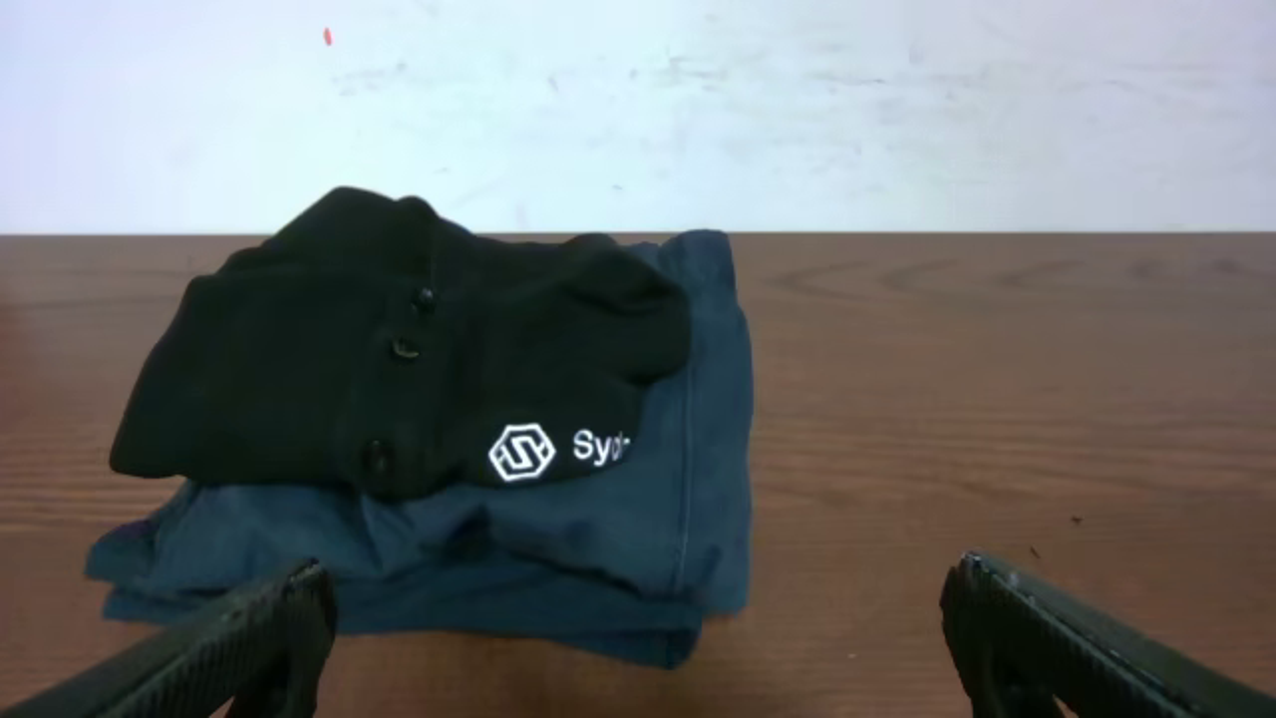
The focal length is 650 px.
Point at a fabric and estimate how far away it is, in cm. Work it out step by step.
Location: (395, 358)
Endpoints: (169, 327), (670, 370)
Size in the image = √((670 − 169)² + (370 − 327)²) = 503 px
Actual size ≈ 20.8 cm
Distance = focal length × actual size ÷ size in the image = 650 × 20.8 ÷ 503 = 26.9 cm
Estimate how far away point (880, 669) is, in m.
0.260
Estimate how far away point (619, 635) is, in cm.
26.0
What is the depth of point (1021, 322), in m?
0.497
